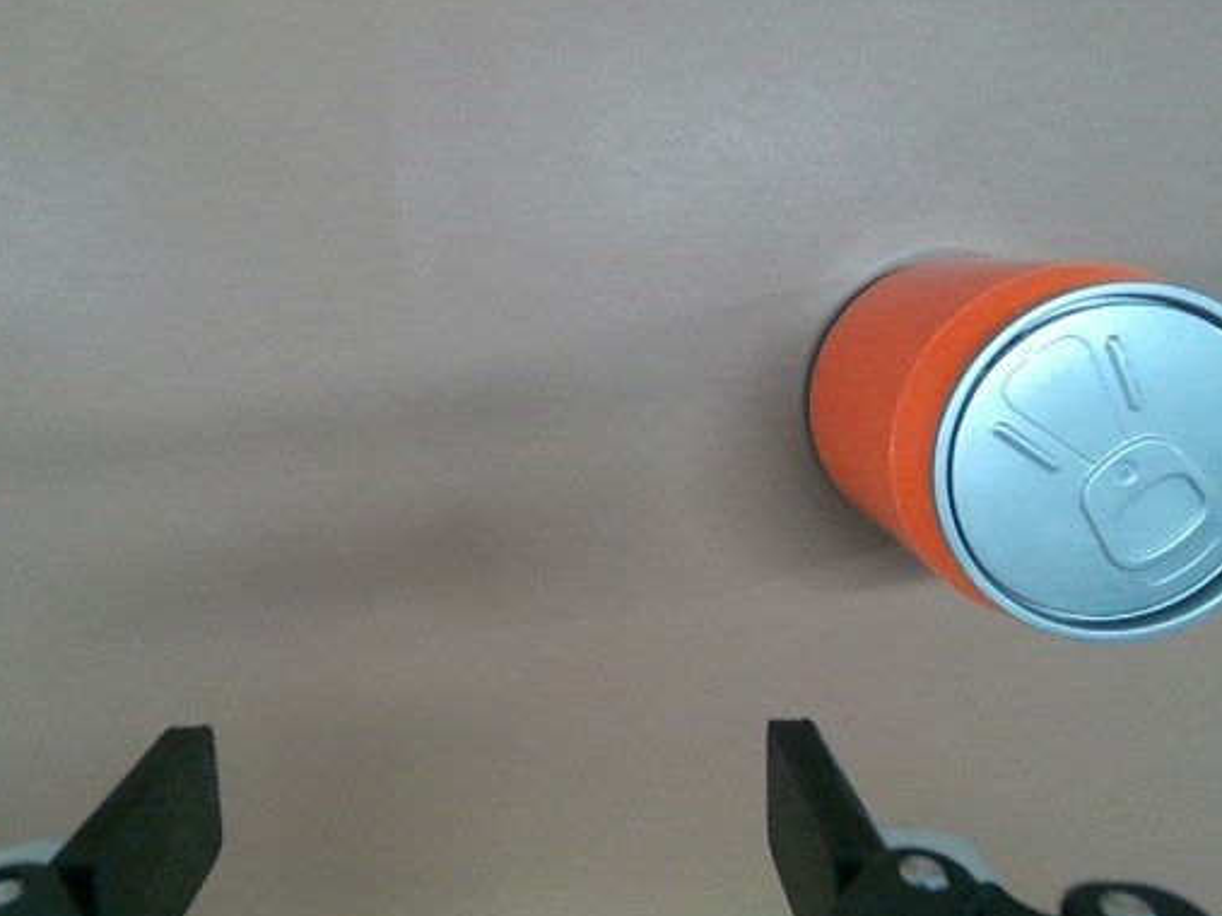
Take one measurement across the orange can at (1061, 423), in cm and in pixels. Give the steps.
Actual size ≈ 16.5 cm
Endpoints: (985, 604), (1127, 268)
Size in pixels = √((1127 − 985)² + (604 − 268)²) = 365 px
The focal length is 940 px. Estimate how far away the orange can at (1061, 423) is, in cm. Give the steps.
Depth = focal length × actual size ÷ size in pixels = 940 × 16.5 ÷ 365 = 42.5 cm
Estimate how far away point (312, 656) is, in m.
0.66
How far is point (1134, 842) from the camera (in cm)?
66.2
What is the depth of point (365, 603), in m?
0.65
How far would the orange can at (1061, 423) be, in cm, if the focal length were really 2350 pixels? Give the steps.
Depth = focal length × actual size ÷ size in pixels = 2350 × 16.5 ÷ 365 = 106.2 cm
